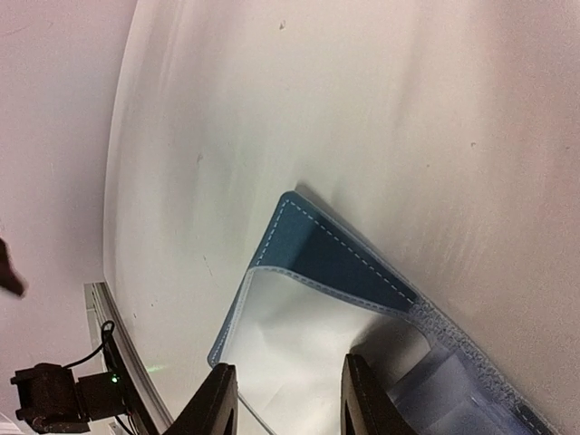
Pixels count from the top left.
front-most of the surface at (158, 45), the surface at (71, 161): surface at (158, 45)
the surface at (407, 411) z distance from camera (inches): 3.2
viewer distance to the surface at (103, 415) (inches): 11.8
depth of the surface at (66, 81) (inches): 12.7
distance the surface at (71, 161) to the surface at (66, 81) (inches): 4.5
